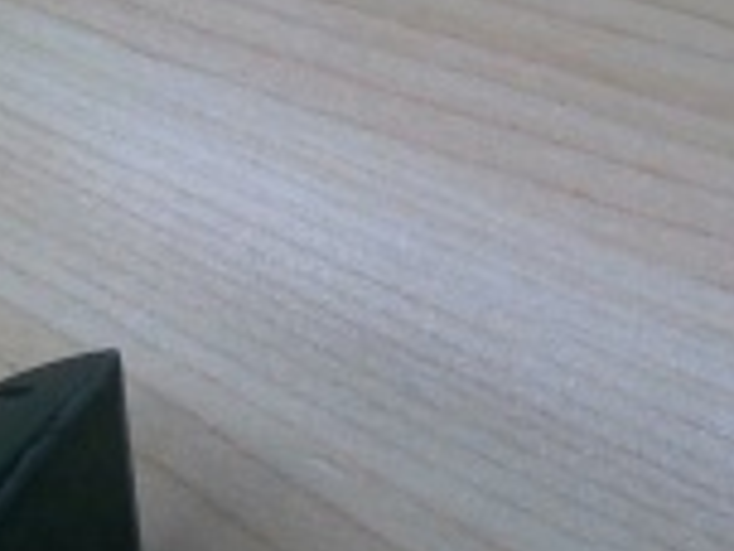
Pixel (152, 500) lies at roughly 10.8 cm from the camera.
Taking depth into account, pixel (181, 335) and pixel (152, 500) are 1.9 cm apart.
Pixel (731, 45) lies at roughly 13.5 cm from the camera.
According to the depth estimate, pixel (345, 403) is 11.2 cm from the camera.
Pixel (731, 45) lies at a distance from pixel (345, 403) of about 7.0 cm.
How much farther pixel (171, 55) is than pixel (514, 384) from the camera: 2.8 cm.
